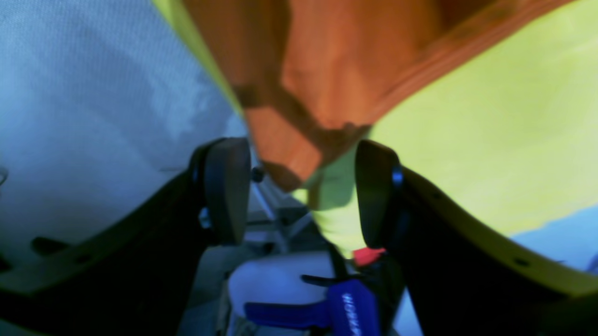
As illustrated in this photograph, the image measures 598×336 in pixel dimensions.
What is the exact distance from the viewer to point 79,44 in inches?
27.20

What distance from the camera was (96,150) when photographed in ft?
3.10

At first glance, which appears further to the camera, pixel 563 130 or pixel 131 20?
pixel 131 20

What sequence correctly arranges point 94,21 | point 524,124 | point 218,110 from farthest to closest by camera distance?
point 218,110 > point 94,21 > point 524,124

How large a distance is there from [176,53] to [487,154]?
2.700 ft

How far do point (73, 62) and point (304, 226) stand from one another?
1148 mm

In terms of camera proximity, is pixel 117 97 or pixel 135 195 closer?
pixel 117 97

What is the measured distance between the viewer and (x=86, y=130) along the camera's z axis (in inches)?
34.72

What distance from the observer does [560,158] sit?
0.19 metres

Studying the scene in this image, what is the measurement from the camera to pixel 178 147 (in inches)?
39.20

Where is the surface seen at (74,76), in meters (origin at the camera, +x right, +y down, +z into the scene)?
(-0.668, -0.273, 0.748)

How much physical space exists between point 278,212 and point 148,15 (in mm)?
979

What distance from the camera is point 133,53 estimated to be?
732mm

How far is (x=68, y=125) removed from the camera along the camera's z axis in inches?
33.62

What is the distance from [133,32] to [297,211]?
3.336 ft

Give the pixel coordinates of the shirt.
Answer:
[303,94]

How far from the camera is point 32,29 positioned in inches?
25.47

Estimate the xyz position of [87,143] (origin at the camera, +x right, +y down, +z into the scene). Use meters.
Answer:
(-0.770, -0.088, 0.920)
